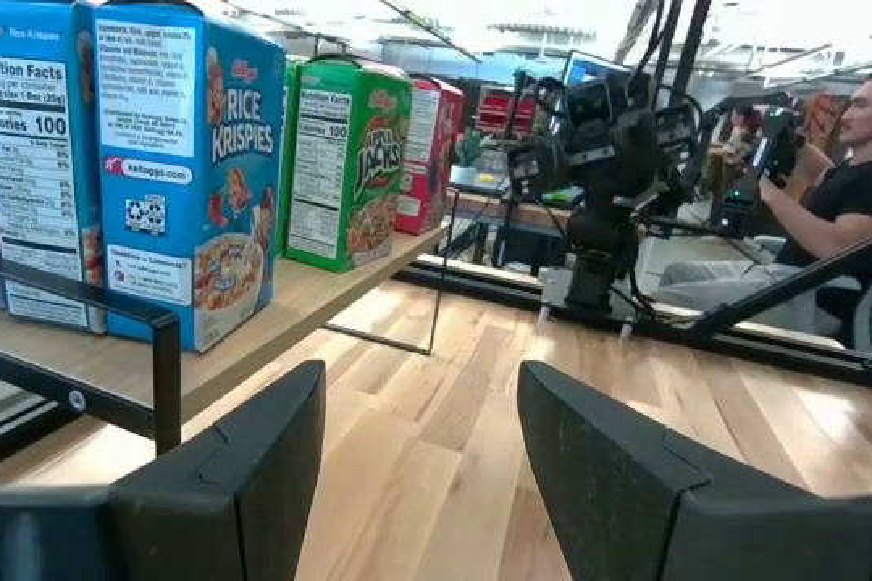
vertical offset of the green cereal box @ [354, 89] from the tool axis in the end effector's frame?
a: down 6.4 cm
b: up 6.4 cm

b

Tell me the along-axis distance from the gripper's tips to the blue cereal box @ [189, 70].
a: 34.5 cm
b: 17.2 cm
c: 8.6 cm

c

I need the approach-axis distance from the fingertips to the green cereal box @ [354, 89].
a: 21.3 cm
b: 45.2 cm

a

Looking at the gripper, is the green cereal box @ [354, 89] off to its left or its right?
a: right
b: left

b

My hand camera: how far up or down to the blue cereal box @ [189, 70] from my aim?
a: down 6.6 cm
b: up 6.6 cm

b

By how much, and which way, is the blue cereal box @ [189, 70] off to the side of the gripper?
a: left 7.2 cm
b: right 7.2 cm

a

